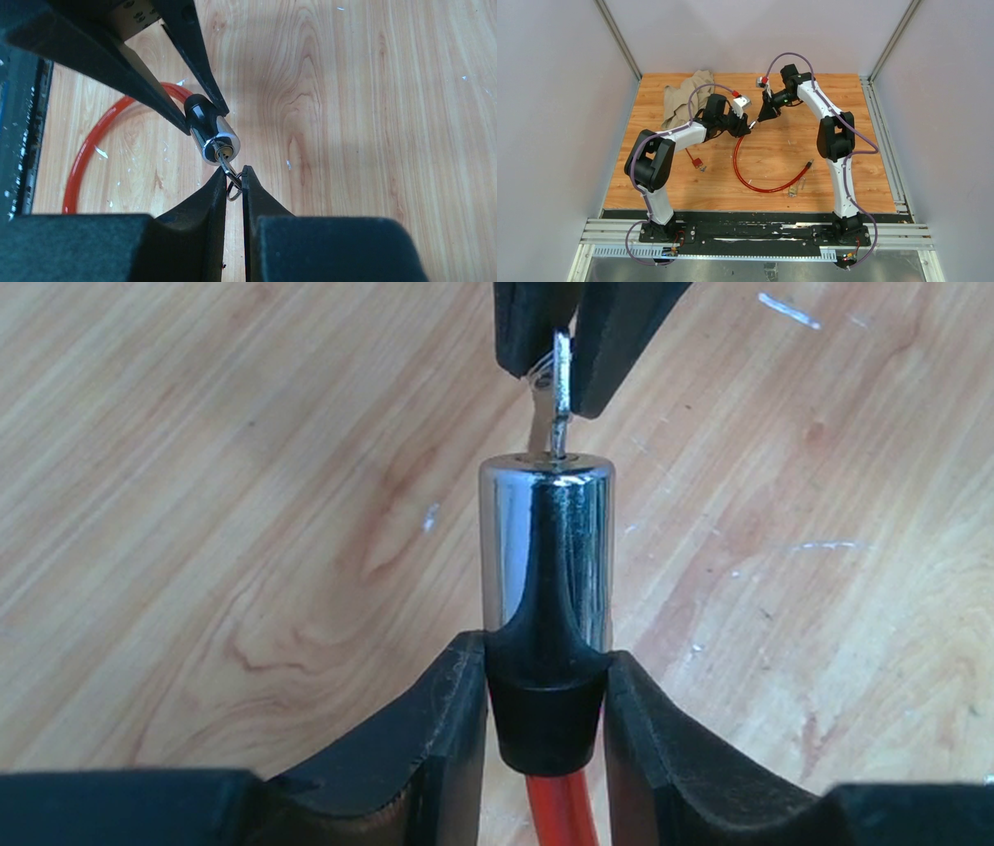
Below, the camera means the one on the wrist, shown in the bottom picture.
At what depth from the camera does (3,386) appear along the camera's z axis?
8.75 inches

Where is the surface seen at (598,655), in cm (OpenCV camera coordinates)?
(1.9, 1.7, 13.1)

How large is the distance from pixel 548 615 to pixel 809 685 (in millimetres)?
151

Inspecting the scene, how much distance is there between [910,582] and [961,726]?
55 mm

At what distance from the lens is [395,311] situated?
9.49 inches

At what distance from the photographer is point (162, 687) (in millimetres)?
214

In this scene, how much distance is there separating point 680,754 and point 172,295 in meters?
0.22

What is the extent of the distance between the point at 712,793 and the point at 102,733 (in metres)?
0.19

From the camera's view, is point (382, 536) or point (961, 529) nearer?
point (382, 536)

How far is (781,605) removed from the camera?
0.790 feet

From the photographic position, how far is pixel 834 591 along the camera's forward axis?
0.24 meters

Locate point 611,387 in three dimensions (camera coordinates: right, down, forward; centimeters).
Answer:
(2.1, -3.1, 12.5)

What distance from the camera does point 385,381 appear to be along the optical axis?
23.7 centimetres

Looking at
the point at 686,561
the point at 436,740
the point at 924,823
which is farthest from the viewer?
the point at 686,561

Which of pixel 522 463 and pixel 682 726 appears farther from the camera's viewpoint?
pixel 522 463

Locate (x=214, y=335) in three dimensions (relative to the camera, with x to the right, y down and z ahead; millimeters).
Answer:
(-89, -73, 232)

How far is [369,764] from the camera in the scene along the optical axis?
0.08 metres

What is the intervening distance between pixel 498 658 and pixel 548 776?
0.02 metres

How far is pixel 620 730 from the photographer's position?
102mm

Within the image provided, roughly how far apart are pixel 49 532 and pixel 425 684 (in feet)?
0.52

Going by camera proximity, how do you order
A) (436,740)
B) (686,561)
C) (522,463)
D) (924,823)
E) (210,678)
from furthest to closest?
(686,561) → (210,678) → (522,463) → (436,740) → (924,823)

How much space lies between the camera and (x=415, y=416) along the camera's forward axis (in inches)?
9.30

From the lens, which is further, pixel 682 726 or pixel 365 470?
pixel 365 470
